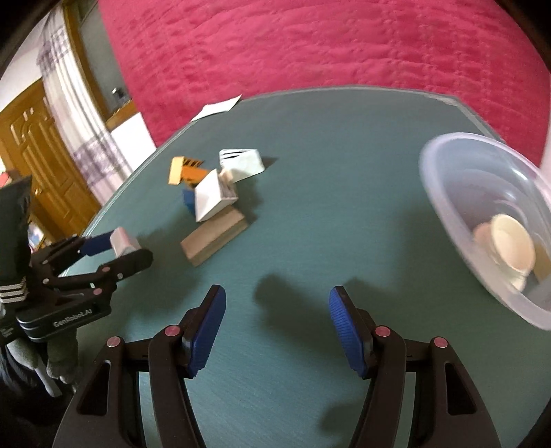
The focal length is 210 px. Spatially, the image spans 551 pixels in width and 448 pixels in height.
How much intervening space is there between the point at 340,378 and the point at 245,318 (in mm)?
73

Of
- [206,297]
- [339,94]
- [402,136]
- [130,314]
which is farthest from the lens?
[339,94]

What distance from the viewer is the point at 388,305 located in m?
0.113

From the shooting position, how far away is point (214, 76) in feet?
1.764

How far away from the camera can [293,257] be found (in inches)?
6.10

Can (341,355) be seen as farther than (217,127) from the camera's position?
No

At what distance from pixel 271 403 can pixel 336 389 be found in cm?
3.8

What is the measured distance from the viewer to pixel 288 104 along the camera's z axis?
0.400 metres

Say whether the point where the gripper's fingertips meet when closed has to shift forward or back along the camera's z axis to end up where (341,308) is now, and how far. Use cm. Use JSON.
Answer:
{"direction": "back", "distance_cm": 3.8}

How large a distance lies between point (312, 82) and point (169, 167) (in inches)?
17.73

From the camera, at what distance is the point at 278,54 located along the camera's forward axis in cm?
44.4

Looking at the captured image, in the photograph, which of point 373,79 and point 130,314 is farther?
point 373,79

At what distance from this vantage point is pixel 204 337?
0.253ft

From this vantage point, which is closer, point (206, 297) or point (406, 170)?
point (206, 297)

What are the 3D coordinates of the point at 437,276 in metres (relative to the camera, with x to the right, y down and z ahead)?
(0.110, 0.029, 0.112)

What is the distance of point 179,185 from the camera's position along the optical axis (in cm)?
28.1

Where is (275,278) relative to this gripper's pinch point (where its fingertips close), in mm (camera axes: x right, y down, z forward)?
(-1, -4, 18)

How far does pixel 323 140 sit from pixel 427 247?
0.193 meters

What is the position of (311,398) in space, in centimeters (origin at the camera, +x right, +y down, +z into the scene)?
(2.0, 9.1, 9.0)

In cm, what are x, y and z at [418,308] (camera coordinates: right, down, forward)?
(8.8, 4.7, 10.5)

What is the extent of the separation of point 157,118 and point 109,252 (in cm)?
78.4

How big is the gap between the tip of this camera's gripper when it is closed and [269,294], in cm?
1.4

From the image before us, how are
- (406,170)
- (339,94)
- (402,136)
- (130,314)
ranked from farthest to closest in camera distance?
(339,94), (402,136), (406,170), (130,314)

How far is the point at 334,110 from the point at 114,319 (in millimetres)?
443

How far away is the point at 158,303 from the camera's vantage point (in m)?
0.157

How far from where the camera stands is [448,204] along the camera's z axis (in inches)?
4.11

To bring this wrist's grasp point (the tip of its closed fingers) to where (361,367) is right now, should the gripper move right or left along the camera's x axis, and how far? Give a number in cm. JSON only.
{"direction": "right", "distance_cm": 3.0}
